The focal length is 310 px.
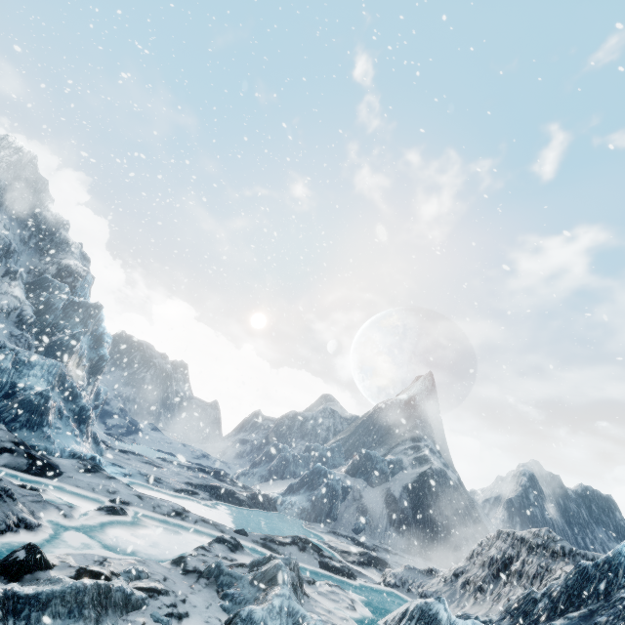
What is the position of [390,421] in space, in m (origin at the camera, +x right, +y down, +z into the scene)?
(15.82, 22.19, 63.69)

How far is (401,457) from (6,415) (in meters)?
45.7

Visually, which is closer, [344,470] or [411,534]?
[411,534]

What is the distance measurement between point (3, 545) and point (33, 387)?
678 inches

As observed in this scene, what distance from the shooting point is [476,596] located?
15.7 meters

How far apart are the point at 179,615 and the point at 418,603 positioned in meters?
7.99

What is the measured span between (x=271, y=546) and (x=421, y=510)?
2876 centimetres

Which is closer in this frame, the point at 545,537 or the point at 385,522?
the point at 545,537

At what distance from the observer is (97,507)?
41.2ft

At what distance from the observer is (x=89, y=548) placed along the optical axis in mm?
8992

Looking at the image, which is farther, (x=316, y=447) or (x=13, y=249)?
(x=316, y=447)

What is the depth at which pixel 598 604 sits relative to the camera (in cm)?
1058

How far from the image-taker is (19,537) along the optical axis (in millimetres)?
8070

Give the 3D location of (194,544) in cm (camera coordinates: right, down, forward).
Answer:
(-508, 1002, 1350)

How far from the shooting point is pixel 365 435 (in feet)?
201

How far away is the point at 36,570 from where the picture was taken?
6246 millimetres

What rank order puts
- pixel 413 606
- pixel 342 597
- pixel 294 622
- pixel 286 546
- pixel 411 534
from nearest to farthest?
pixel 294 622, pixel 413 606, pixel 342 597, pixel 286 546, pixel 411 534

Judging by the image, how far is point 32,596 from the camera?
5277mm

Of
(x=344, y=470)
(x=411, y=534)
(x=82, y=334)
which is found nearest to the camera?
(x=411, y=534)

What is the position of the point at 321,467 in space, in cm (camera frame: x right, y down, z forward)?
(122, 2039, 4116)

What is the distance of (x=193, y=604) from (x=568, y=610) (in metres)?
12.6

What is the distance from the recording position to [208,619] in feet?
23.6

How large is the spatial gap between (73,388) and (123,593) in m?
22.8
